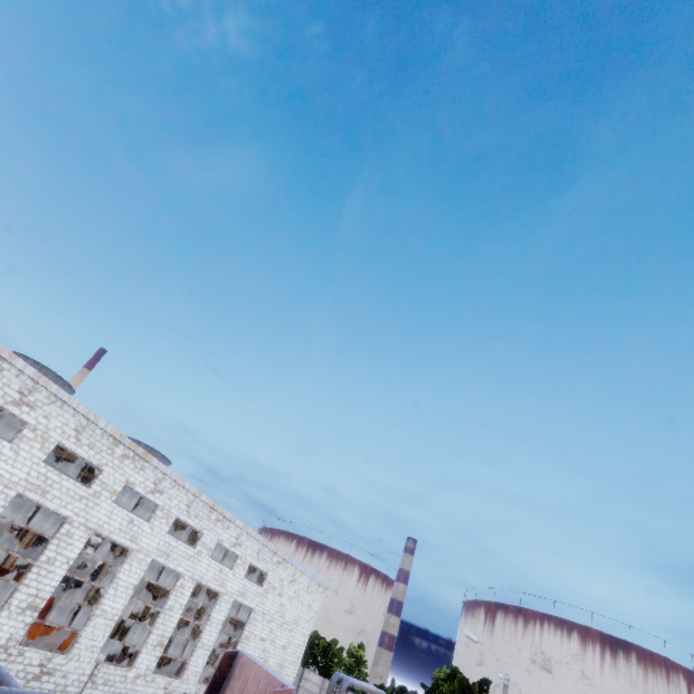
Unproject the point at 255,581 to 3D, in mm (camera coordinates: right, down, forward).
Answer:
(-7644, 19367, 33615)

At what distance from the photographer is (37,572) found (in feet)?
59.6

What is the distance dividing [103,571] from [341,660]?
113ft

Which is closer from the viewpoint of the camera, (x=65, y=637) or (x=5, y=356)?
(x=5, y=356)

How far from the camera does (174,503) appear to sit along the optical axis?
2474cm

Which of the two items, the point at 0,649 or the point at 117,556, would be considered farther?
the point at 117,556

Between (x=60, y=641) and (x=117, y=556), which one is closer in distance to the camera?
(x=60, y=641)

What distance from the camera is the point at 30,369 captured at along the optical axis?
17576mm

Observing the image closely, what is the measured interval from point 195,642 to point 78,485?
14.7 m

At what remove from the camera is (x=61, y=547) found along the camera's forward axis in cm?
1906

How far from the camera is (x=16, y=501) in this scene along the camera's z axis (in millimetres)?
54226

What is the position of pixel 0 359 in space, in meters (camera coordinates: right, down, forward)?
(-14.67, 0.57, 16.79)

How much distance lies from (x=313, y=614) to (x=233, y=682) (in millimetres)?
34764

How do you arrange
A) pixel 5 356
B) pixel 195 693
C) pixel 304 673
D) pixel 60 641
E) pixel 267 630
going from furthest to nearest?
1. pixel 304 673
2. pixel 267 630
3. pixel 195 693
4. pixel 60 641
5. pixel 5 356

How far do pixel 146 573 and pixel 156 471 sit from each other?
834 inches

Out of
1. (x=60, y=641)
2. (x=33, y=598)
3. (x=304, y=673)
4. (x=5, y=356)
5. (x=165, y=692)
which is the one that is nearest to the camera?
(x=5, y=356)

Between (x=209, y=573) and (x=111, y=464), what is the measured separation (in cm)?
1146

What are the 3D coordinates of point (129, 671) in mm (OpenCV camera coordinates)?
(-12149, 18060, 22290)

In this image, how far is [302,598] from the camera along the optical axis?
37150 mm

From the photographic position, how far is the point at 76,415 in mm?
19534

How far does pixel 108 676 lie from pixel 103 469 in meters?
11.1

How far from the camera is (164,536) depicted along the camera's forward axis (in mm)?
24137

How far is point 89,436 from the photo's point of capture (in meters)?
20.1
